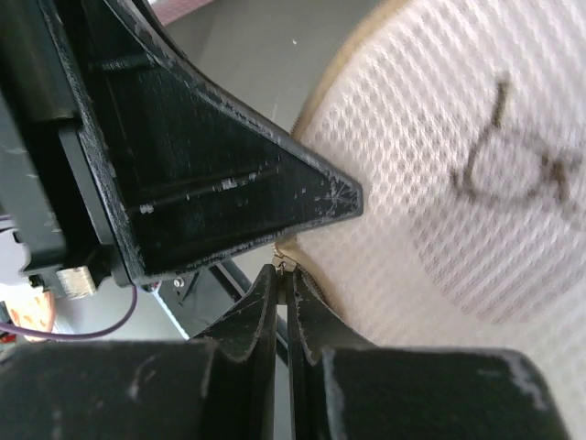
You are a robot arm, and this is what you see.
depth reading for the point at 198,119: 10.6 cm
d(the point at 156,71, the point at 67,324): 89.4 cm
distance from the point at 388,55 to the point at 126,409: 12.1 cm
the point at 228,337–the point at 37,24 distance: 8.7 cm
